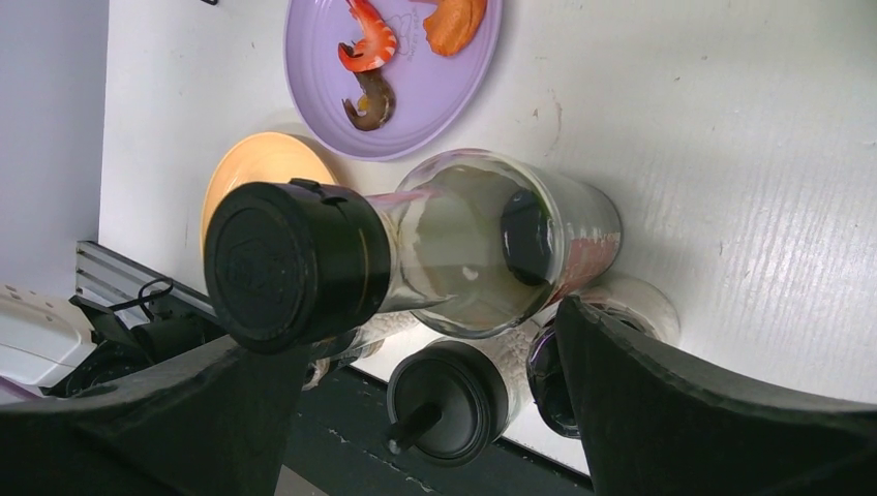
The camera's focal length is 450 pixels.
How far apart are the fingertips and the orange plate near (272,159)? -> 32.2 cm
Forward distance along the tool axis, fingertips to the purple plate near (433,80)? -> 23.1 cm
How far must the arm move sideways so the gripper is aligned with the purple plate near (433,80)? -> left by 0.3 cm
